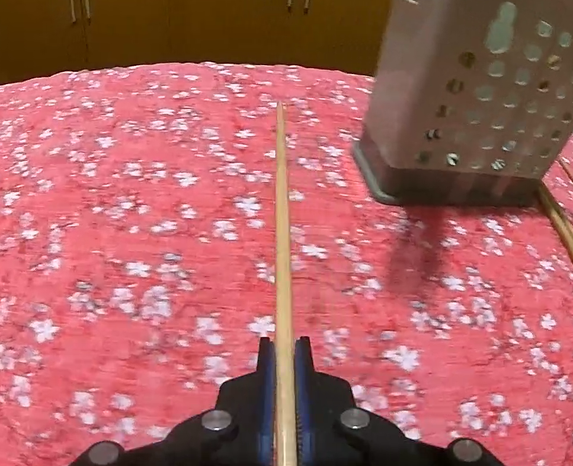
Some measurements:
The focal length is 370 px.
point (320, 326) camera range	6 in
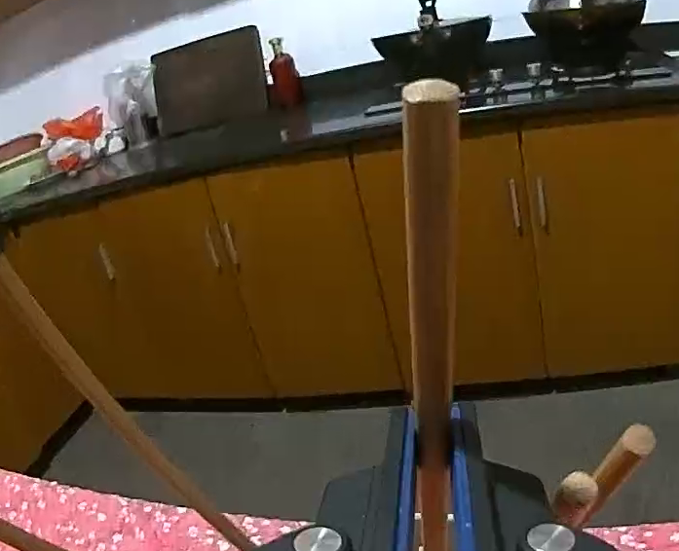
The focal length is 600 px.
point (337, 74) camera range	73 in
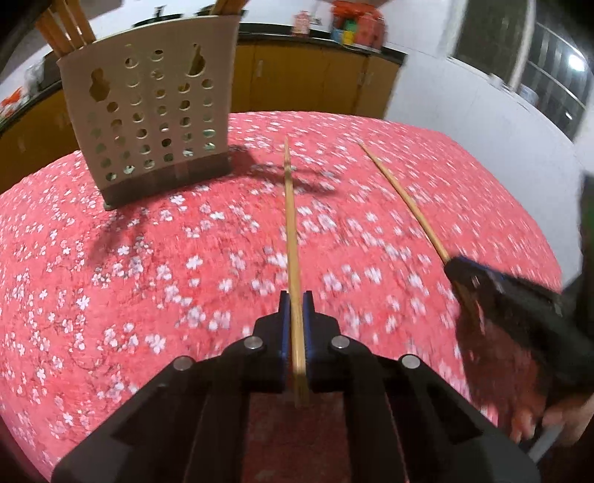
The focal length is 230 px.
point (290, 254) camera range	6 in
